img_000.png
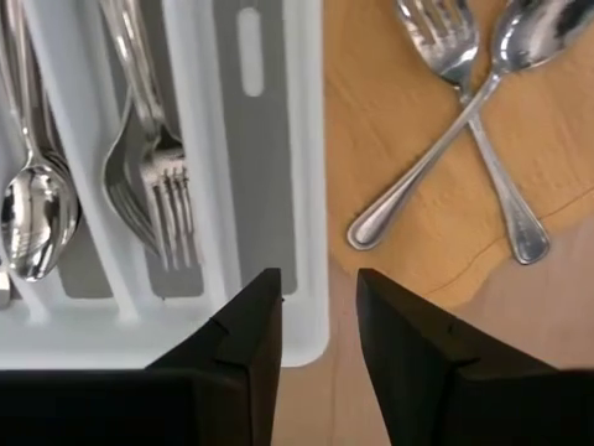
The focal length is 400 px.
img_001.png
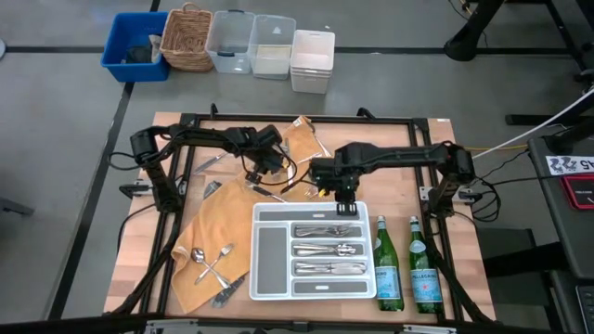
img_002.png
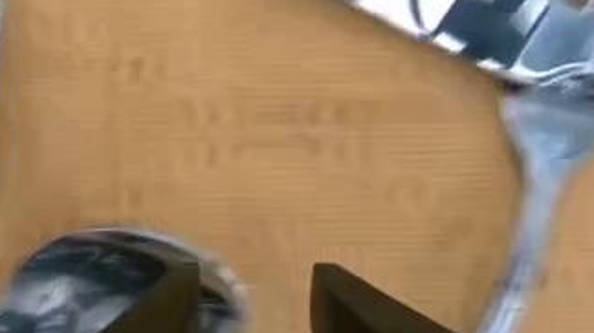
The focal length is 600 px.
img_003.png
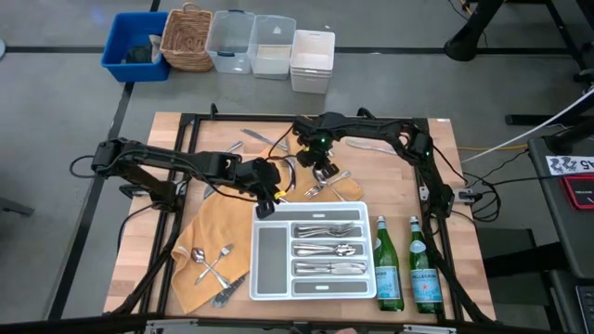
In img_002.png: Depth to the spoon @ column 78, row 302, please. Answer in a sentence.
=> Looking through the camera, the spoon @ column 78, row 302 is about 134 millimeters away.
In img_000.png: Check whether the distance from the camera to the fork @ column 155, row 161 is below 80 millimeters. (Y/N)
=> N
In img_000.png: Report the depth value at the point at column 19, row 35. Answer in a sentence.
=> In camera coordinates, the point at column 19, row 35 has a depth of 197 millimeters.
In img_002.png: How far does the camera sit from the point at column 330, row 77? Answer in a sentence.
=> The distance between the lens and the point at column 330, row 77 is 142 millimeters.
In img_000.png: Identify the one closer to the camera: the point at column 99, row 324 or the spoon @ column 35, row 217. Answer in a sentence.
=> Between the point at column 99, row 324 and the spoon @ column 35, row 217, the lens is nearest to the spoon @ column 35, row 217.
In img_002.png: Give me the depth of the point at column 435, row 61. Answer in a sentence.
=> The camera sees the point at column 435, row 61 at a depth of 145 millimeters.
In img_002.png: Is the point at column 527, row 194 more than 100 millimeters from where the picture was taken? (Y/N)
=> Y
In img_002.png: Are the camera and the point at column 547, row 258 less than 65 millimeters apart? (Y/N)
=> N
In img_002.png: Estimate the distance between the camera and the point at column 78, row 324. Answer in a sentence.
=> The point at column 78, row 324 sits 134 millimeters from the camera.
